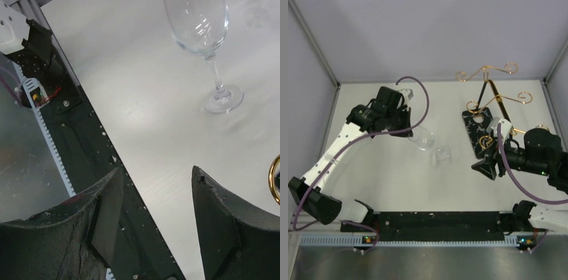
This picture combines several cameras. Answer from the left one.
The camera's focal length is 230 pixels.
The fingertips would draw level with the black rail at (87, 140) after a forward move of 25 centimetres.
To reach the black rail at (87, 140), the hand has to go left.
